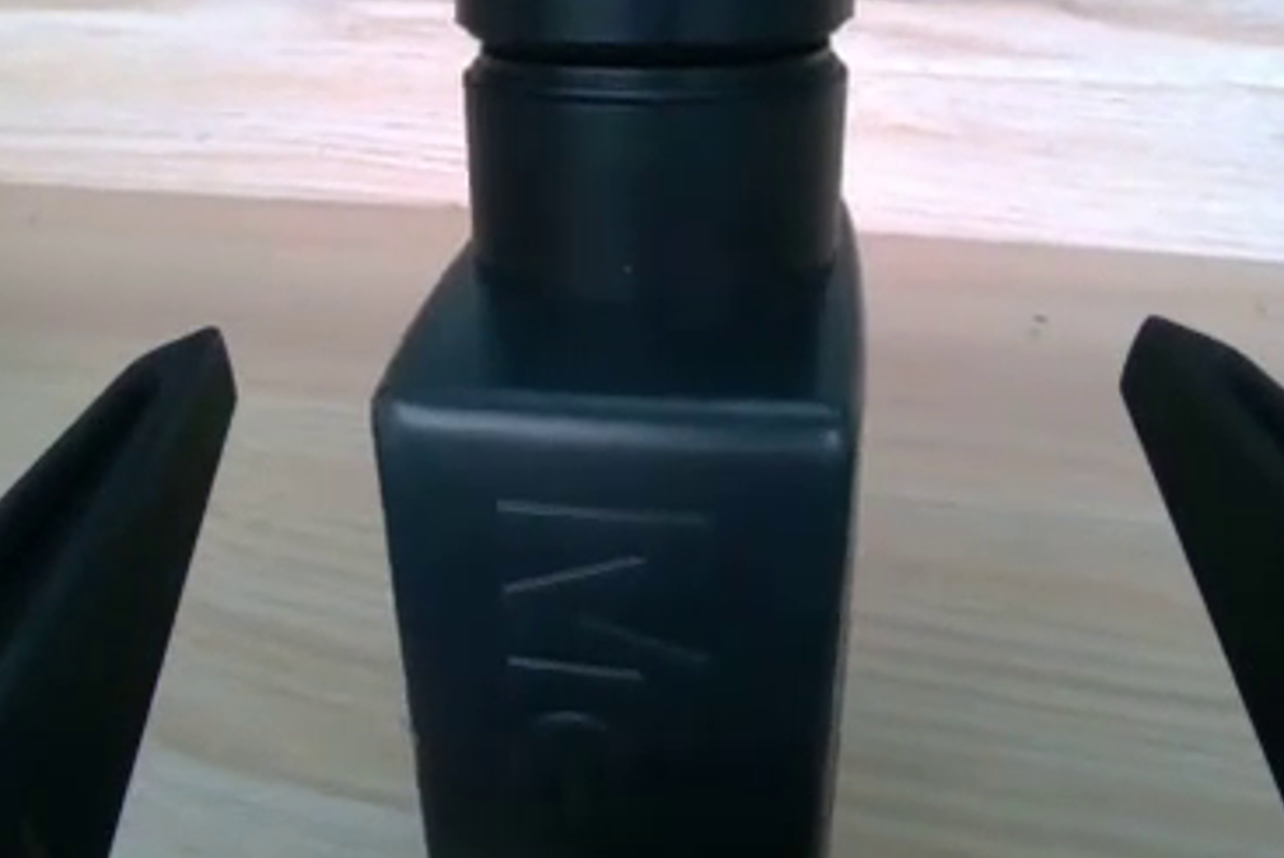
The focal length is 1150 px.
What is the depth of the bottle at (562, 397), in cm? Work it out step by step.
Real size ~ 3.2 cm
Edges: (376, 397), (862, 397)
Apparent size = 862 - 376 = 486 px
Depth = focal length * real size / apparent size = 1150 * 3.2 / 486 = 7.6 cm
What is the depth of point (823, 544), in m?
0.075
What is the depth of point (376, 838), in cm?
17.0
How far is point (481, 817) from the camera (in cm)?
9.1
